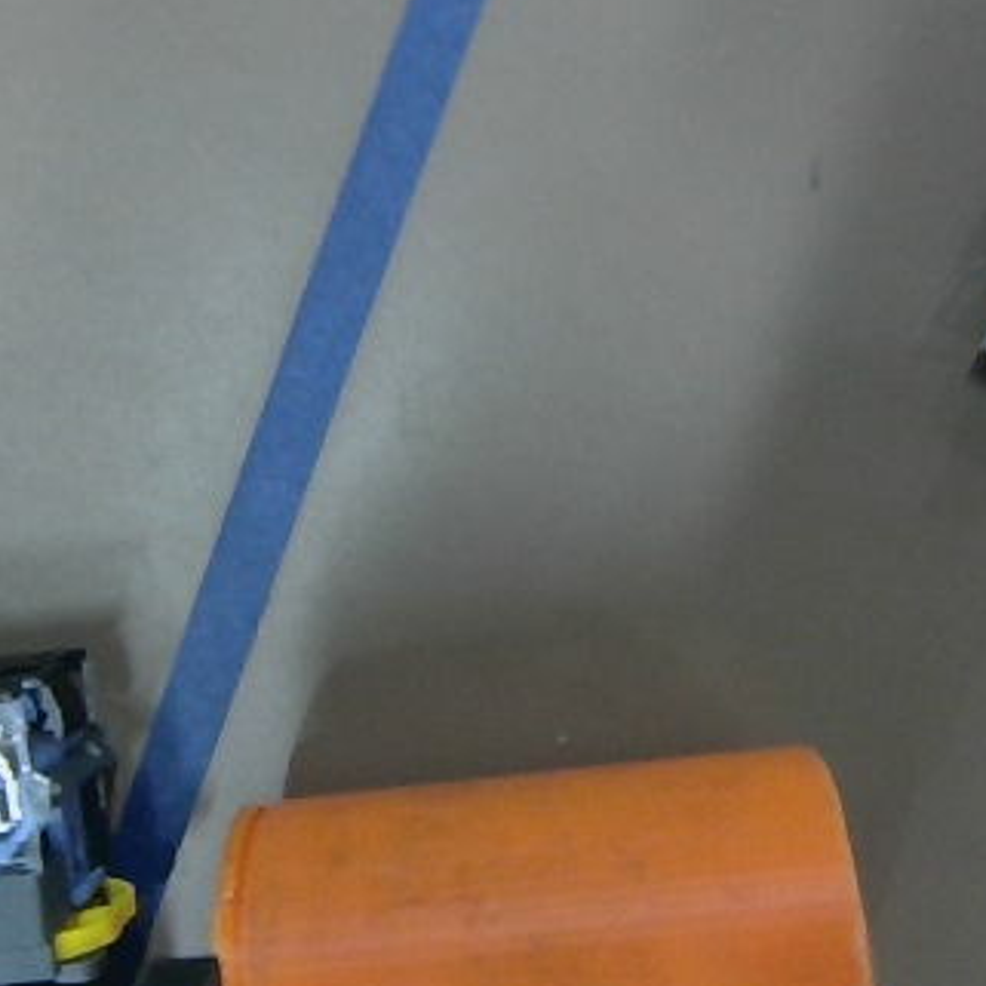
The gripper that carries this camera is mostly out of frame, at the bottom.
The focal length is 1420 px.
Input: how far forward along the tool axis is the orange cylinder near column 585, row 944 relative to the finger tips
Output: About 1.4 centimeters, forward only.
